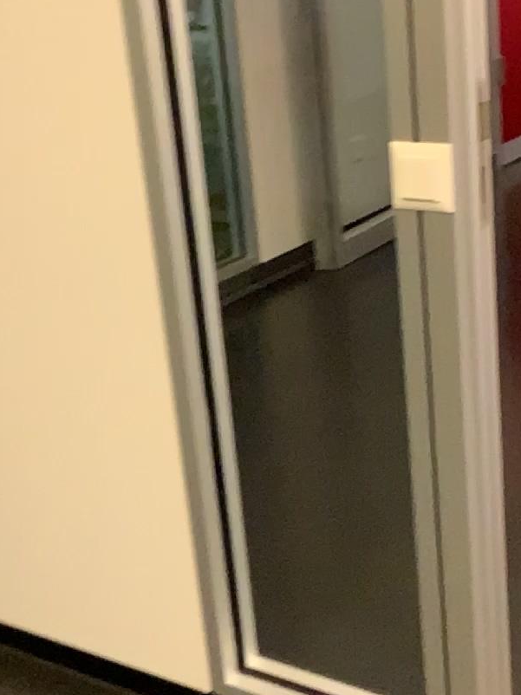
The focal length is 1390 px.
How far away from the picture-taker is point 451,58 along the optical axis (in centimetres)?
172

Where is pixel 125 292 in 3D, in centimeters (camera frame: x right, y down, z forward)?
(-21, -9, 216)

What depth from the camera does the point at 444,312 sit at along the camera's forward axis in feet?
6.04

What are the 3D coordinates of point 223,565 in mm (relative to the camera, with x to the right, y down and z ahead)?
(-63, 368, 2337)

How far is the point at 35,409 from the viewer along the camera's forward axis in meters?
2.39

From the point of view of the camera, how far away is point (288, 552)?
297cm

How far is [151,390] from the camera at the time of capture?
2202 mm

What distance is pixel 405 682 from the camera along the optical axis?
2397mm

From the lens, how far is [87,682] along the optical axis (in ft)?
8.37

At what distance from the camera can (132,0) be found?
2.01 meters

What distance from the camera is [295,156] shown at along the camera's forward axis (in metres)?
4.91
